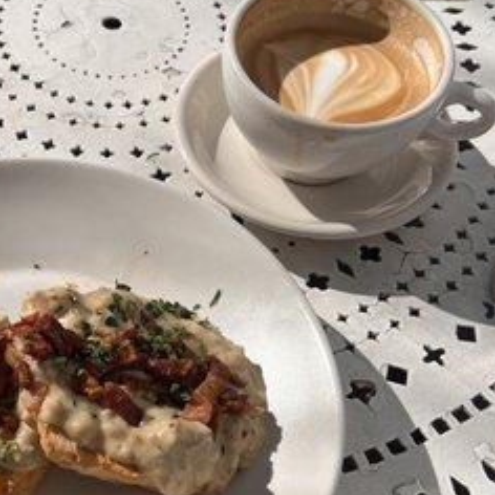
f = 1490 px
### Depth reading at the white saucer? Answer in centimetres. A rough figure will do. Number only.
71

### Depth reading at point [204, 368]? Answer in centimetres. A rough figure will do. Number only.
62

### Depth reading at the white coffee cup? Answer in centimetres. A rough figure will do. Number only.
67

